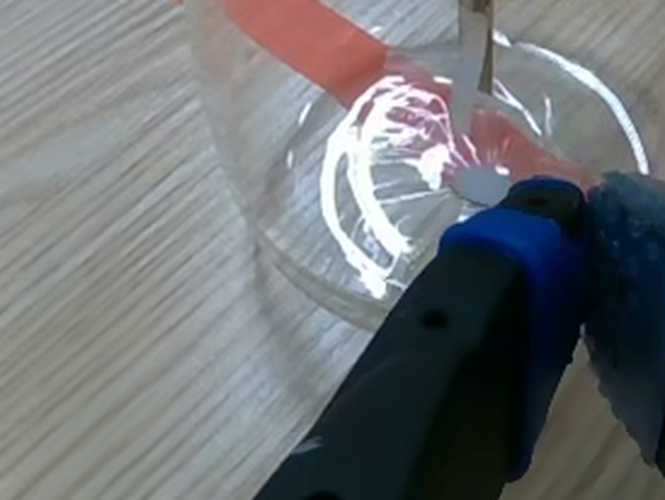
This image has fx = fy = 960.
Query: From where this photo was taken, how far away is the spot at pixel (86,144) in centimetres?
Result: 21.0
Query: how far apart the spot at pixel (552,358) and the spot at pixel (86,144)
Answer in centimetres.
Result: 12.9
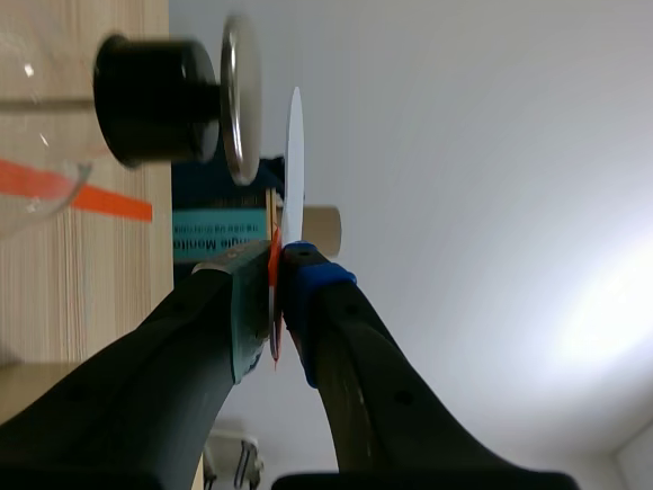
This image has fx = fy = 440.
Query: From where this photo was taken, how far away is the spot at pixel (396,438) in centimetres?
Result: 5.9
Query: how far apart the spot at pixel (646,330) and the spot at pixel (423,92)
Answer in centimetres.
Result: 122.2
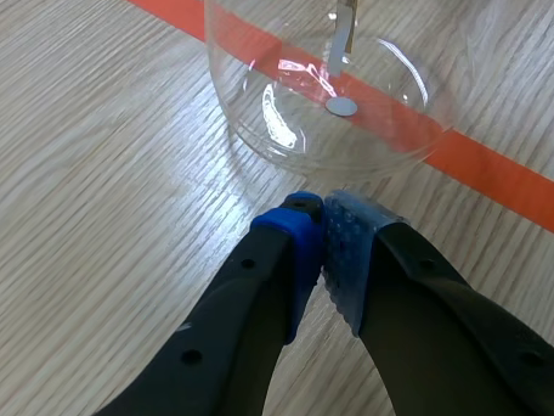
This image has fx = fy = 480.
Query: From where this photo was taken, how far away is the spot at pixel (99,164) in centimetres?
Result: 18.0
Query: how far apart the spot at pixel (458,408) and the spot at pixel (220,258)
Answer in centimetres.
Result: 9.2
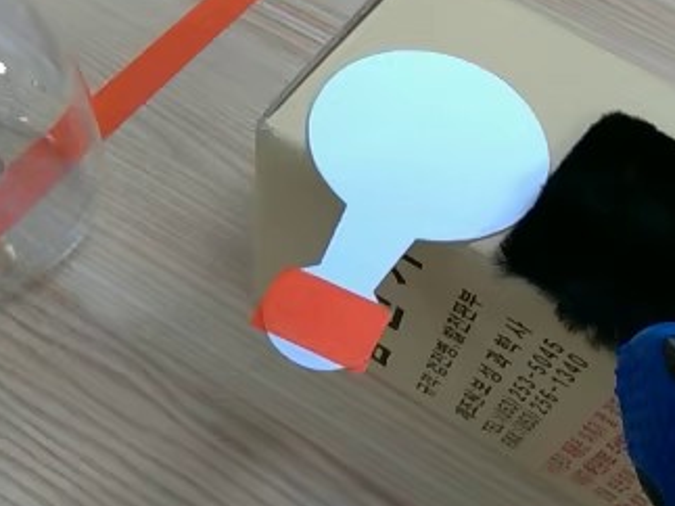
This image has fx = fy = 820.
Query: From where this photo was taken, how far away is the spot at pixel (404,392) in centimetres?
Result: 30.3
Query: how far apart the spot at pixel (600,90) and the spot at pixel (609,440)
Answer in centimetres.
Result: 11.2
